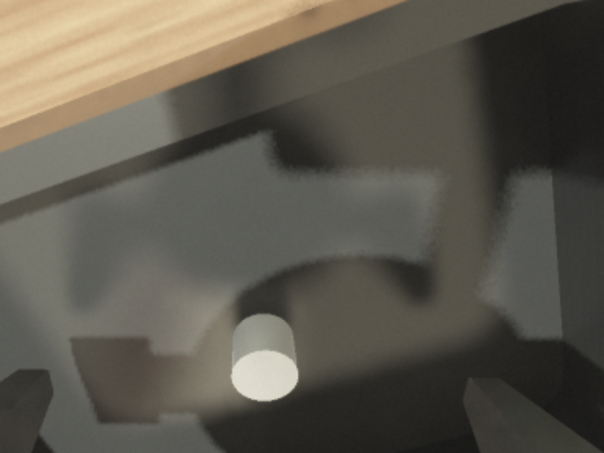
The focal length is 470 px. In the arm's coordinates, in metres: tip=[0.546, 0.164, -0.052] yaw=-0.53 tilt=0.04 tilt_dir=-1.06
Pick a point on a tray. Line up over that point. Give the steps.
Tray: at (306, 226)
Going straight down, the gripper lands at: (256, 375)
Error right in the picture ≈ 0.011 m
Error up in the picture ≈ 0.032 m
Picture right, in the arm's axes = (cos(yaw), sin(yaw)) = (cos(-0.53), sin(-0.53)) = (0.863, -0.506)
Picture up, in the arm's axes = (-sin(yaw), cos(yaw)) = (0.506, 0.863)
Move = error right * picture right + error up * picture up = 0.011 * (0.863, -0.506) + 0.032 * (0.506, 0.863) = (0.026, 0.022) m
New position = tip + move = (0.546, 0.164) + (0.026, 0.022) = (0.572, 0.186) m
Length of the move = sqrt(0.026^2 + 0.022^2) = 0.034 m
Lined up already (within 0.02 m)? 0.034 >= 0.02, so no
